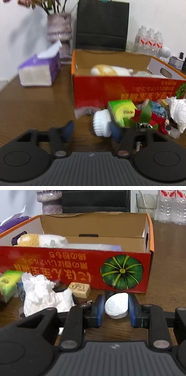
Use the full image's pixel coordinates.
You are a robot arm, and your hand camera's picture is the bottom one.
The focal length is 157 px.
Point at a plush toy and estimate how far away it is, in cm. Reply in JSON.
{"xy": [41, 239], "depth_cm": 30.6}
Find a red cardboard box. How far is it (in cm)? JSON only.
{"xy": [72, 262], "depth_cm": 22.2}
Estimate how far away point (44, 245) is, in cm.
29.9
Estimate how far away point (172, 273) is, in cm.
28.0
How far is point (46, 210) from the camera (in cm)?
60.4
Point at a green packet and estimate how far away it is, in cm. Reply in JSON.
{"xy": [7, 284], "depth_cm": 21.6}
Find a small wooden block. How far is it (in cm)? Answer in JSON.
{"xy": [79, 289], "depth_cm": 22.6}
